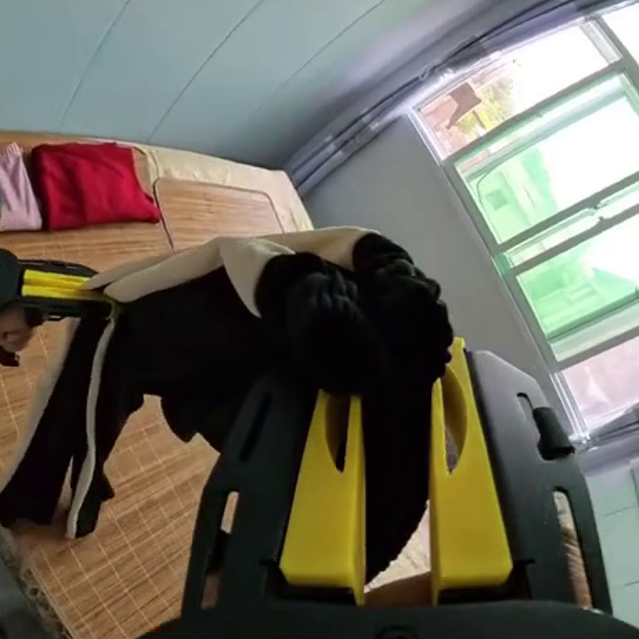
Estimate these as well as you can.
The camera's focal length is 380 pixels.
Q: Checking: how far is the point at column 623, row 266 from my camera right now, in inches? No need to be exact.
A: 87
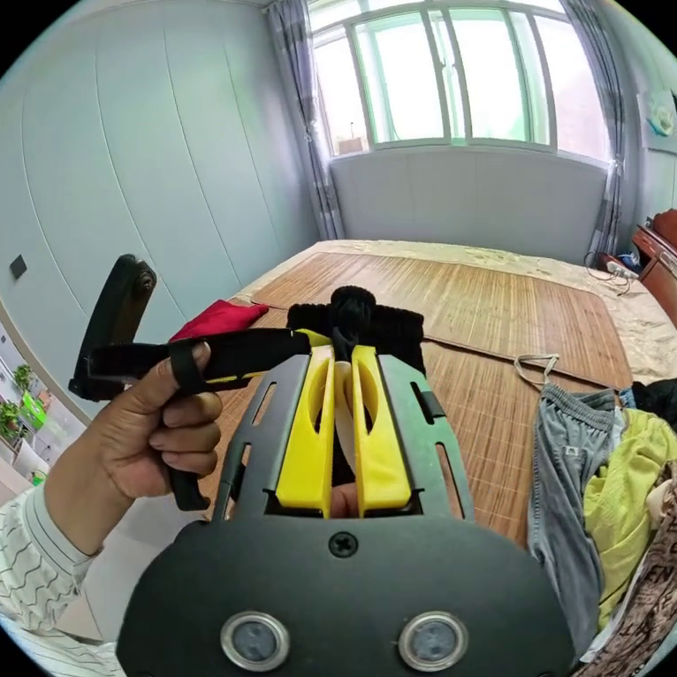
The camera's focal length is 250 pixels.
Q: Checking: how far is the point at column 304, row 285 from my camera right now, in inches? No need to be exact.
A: 56
